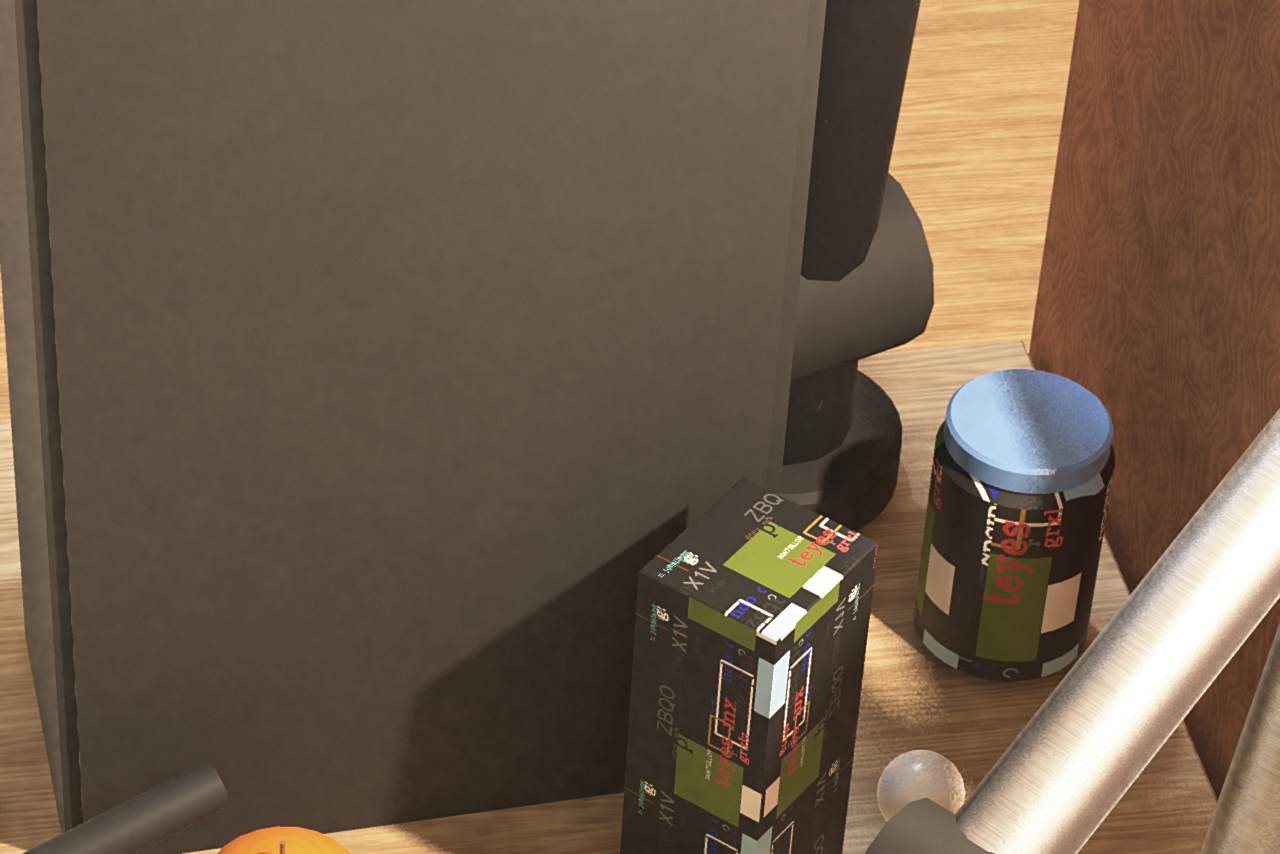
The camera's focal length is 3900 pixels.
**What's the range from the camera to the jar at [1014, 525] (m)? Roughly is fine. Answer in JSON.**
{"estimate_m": 1.8}

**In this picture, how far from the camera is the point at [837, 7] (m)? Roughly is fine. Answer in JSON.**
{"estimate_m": 1.7}

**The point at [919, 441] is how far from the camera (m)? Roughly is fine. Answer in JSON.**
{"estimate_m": 2.0}

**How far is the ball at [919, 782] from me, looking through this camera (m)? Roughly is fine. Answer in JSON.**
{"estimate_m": 1.7}

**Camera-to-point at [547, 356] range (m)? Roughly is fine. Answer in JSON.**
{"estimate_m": 1.6}

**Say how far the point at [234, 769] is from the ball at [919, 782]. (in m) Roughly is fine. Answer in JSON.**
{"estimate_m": 0.3}

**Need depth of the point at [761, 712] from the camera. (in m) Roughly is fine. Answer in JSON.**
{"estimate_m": 1.6}

